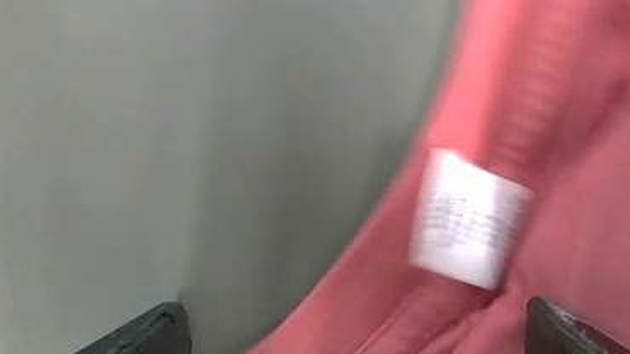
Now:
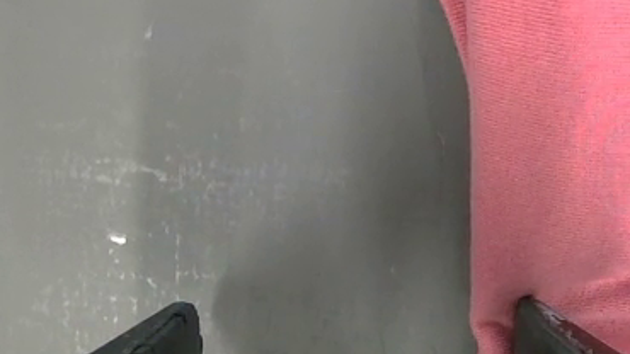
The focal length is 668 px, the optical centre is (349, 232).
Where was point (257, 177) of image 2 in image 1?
out of view
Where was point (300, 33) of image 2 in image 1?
out of view
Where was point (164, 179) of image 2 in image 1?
out of view
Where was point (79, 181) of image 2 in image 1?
out of view
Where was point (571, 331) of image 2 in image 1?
on the gripper
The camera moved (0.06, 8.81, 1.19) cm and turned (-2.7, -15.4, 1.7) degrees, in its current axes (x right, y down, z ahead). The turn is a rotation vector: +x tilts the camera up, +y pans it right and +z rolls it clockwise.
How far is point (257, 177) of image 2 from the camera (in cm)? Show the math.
In image 1: out of view, so can't triangulate
Depth ≈ 15.5 cm
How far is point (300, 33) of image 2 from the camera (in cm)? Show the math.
In image 1: out of view, so can't triangulate
Depth ≈ 15.0 cm
